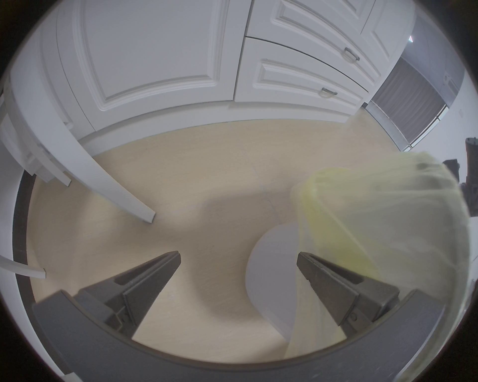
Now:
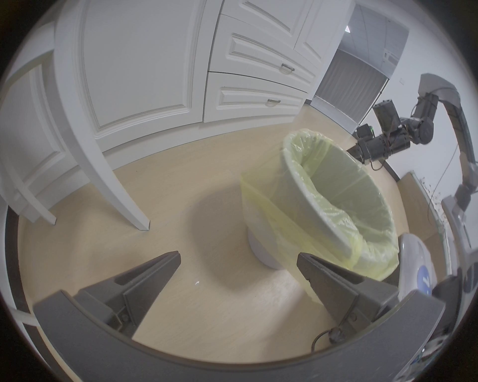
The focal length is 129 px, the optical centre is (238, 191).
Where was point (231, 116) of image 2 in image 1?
[272, 99]
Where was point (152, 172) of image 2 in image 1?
[161, 154]
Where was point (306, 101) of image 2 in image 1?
[364, 102]
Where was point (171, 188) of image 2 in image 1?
[176, 178]
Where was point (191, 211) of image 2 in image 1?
[190, 212]
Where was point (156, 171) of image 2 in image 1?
[166, 153]
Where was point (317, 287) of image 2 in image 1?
on the gripper
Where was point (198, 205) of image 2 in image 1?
[201, 207]
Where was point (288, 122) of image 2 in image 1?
[340, 122]
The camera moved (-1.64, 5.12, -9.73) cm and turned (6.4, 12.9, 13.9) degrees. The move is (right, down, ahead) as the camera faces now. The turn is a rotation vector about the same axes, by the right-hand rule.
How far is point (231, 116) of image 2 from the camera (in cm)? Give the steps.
Same point in image 1: (272, 99)
Lens distortion: too large to triangulate
Depth ≈ 49.9 cm
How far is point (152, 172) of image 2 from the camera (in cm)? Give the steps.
Same point in image 1: (161, 154)
Lens distortion: too large to triangulate
Depth ≈ 36.0 cm
